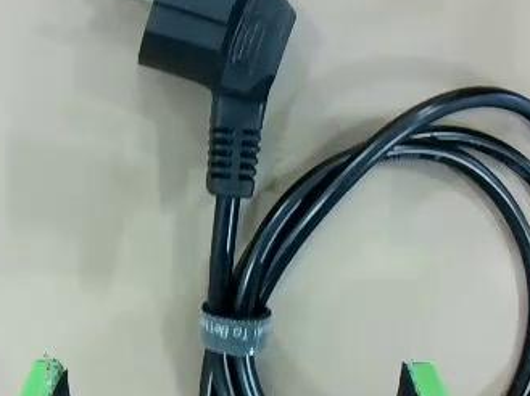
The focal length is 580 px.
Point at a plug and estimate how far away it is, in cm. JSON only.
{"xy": [219, 23], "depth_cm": 13.1}
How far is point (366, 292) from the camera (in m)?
0.186
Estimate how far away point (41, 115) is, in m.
0.160
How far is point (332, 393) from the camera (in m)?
0.194
